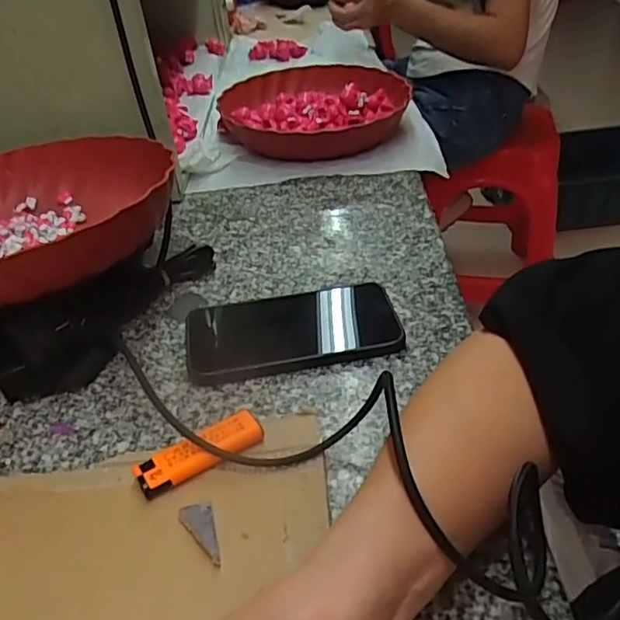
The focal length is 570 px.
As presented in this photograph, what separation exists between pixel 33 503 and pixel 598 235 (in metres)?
1.933

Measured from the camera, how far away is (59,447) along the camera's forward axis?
1.263 ft

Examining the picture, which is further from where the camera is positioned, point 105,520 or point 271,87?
point 271,87

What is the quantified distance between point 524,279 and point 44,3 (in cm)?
48.0

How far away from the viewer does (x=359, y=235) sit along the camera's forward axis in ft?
1.876

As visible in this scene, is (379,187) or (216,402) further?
(379,187)

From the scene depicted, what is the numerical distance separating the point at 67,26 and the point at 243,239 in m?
0.247

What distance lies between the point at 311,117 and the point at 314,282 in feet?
1.000

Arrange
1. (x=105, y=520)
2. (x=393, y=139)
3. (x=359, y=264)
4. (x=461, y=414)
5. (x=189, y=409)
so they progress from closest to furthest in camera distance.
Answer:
(x=461, y=414), (x=105, y=520), (x=189, y=409), (x=359, y=264), (x=393, y=139)

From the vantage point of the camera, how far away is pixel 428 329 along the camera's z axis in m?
0.453

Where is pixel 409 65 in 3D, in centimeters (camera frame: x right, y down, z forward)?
(23.6, -58.2, 136.7)

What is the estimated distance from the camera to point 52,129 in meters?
0.625

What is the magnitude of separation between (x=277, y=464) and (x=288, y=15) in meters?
1.486

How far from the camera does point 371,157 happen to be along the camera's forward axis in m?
0.700

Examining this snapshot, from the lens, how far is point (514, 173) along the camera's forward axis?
1.332 metres

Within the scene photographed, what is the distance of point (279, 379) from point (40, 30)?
15.69 inches

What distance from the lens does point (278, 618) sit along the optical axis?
0.203 meters

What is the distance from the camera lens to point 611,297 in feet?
0.969

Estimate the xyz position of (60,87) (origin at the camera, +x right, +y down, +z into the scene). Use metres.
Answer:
(-0.252, -0.224, 0.577)

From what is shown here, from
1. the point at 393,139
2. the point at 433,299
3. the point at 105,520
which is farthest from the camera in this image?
the point at 393,139

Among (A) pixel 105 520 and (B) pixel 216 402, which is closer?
(A) pixel 105 520

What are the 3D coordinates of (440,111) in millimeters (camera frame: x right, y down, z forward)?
(283, -432, 1248)

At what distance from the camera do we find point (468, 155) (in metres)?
1.229
